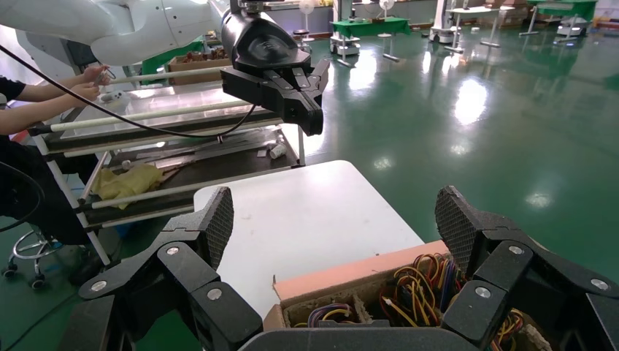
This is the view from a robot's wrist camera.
[request] Which lies at the greater depth: point (571, 296) or point (370, 306)?
[reply] point (370, 306)
[request] How far does the camera sit from point (531, 263) (mm)?
[reply] 95
[request] Could you figure out which of point (400, 317) and point (556, 296) is farther away?
[reply] point (400, 317)
[request] Relative to the camera, is point (531, 296) farther off than point (383, 258)?
[reply] nope
[request] Now find how far point (383, 258) is from point (556, 296). Answer in mm.
[reply] 367
